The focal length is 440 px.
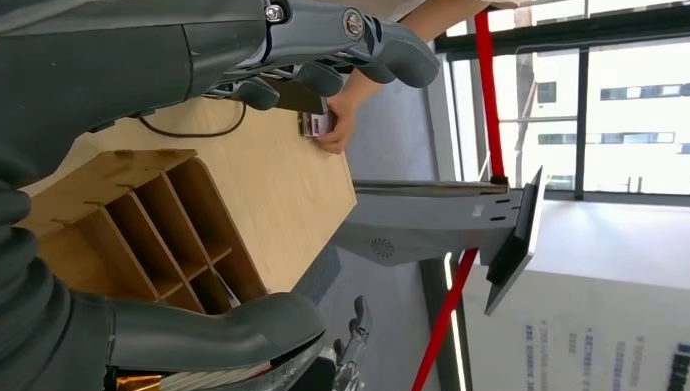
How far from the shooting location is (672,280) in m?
2.163

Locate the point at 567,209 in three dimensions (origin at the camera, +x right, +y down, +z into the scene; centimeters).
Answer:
(138.2, 8.5, 277.0)

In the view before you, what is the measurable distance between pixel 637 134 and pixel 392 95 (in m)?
1.590

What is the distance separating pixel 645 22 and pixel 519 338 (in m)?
1.856

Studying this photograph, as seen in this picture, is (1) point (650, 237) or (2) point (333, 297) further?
(1) point (650, 237)

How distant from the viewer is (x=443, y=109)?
267.4cm

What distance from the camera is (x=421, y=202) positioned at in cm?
136.1

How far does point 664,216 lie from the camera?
8.437 ft

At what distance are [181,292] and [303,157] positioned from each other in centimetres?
34.0

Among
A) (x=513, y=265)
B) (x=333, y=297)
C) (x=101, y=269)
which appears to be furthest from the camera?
(x=333, y=297)

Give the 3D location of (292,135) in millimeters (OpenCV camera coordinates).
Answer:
(-78, -89, 636)

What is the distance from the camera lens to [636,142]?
268.7cm

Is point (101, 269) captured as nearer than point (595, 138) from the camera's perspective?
Yes

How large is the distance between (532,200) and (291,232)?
842 millimetres

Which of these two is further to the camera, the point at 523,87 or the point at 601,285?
the point at 523,87

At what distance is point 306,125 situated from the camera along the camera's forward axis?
2.176 ft

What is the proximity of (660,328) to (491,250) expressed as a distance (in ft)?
5.277

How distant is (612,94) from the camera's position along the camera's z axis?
2636 millimetres

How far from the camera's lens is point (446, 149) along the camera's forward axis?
2778mm

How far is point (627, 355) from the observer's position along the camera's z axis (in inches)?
91.77

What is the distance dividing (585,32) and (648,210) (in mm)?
1110

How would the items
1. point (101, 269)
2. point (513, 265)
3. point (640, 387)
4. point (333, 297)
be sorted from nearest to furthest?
point (101, 269) → point (513, 265) → point (333, 297) → point (640, 387)

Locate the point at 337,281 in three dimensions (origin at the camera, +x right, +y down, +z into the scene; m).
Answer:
(-0.033, 0.348, 1.771)
